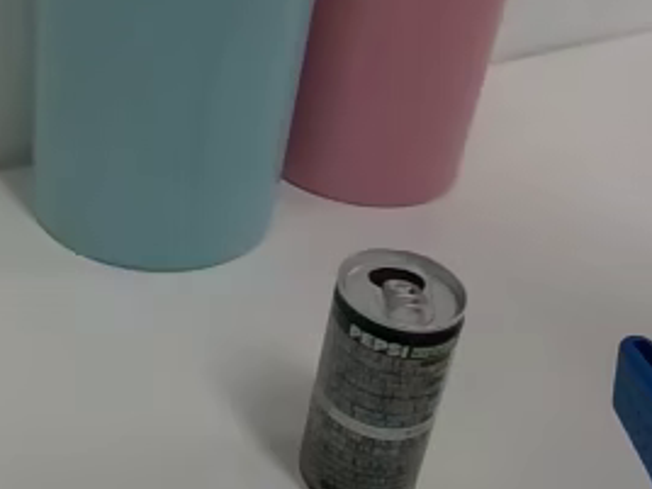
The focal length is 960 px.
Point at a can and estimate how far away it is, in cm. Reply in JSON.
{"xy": [390, 380], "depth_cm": 37.1}
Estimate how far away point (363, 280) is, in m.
0.387
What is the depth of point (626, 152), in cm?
76.8
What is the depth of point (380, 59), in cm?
59.6
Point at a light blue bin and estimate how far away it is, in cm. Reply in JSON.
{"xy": [169, 37], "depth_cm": 48.4}
